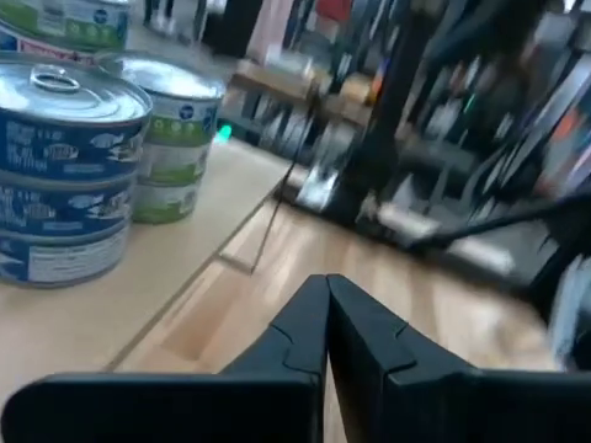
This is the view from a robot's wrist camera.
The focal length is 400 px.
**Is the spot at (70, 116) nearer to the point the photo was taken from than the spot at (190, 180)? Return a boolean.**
True

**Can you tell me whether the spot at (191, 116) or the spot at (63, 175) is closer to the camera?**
The spot at (63, 175).

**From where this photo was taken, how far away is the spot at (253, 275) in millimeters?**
~515mm.

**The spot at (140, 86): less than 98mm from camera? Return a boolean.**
False

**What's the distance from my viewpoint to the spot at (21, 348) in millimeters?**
~174mm.

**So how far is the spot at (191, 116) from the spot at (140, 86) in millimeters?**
~34mm.

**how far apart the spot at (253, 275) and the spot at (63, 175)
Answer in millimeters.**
~354mm.

